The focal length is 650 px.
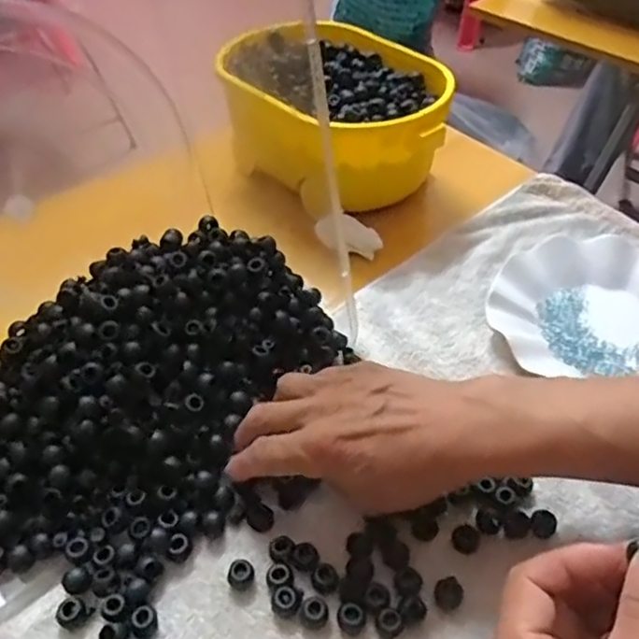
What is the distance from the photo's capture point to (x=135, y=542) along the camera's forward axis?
377 mm

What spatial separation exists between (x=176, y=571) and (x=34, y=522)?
0.286ft

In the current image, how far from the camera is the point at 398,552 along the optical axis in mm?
374

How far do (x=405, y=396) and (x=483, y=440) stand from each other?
0.160 ft

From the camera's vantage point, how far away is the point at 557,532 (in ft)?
1.284

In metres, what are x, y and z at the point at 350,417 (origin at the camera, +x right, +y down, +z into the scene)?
(0.017, 0.052, 0.347)

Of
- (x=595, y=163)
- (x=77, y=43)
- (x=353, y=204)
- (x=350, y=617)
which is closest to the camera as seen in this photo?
(x=350, y=617)

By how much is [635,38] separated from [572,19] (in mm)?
98

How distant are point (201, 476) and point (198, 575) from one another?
0.057 metres

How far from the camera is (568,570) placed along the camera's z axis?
0.912 ft

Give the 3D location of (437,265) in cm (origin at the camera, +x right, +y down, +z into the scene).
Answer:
(10.2, -4.6, 55.7)

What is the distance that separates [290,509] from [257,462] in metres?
0.050

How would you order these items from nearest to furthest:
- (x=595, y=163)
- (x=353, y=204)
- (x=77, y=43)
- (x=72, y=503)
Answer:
(x=72, y=503) < (x=353, y=204) < (x=595, y=163) < (x=77, y=43)

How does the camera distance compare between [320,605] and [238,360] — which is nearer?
[320,605]

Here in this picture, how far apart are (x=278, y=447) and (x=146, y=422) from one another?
0.094 meters

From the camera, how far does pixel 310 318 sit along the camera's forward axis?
467mm

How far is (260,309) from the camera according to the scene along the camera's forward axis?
45.4 cm

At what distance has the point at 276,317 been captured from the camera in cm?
45.7

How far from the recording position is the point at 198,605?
0.363 meters

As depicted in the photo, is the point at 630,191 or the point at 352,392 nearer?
the point at 352,392

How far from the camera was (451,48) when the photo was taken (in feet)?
6.795

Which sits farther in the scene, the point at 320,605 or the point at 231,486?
the point at 231,486

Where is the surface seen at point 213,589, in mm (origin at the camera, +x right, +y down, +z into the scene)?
(-60, 154, 369)
